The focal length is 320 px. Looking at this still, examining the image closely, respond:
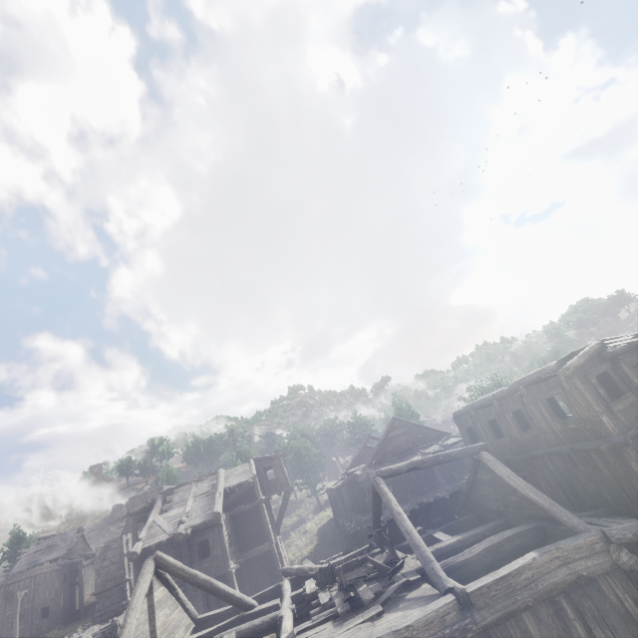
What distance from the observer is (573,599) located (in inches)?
325

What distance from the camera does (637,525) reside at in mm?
9102

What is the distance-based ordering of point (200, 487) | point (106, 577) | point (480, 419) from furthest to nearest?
point (106, 577)
point (200, 487)
point (480, 419)

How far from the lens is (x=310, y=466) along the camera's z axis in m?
42.5

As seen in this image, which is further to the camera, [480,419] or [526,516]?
[480,419]

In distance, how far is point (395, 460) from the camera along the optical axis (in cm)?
2675

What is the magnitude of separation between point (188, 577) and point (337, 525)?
23356 millimetres

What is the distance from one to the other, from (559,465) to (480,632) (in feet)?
26.7

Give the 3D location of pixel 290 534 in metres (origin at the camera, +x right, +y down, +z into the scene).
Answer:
(-3.07, 23.32, 34.47)

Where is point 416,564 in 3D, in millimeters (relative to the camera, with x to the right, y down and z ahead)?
(3373, 8528, 11070)

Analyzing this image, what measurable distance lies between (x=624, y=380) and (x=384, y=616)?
11.8 metres

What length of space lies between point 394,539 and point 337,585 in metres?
5.67

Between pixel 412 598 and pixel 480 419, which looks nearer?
pixel 412 598

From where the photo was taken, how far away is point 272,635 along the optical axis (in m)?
19.6

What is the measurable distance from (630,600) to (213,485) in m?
22.7

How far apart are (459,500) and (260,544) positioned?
50.3 ft

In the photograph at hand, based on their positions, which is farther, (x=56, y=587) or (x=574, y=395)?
(x=56, y=587)

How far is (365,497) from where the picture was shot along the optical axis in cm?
2855

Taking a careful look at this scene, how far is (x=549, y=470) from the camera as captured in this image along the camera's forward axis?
13.7 metres

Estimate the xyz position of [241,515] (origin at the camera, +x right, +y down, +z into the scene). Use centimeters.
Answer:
(-587, 1495, 2422)

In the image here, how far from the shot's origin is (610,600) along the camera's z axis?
8289 mm

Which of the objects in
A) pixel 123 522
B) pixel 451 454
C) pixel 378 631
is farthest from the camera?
pixel 123 522

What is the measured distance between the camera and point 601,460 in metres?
11.4
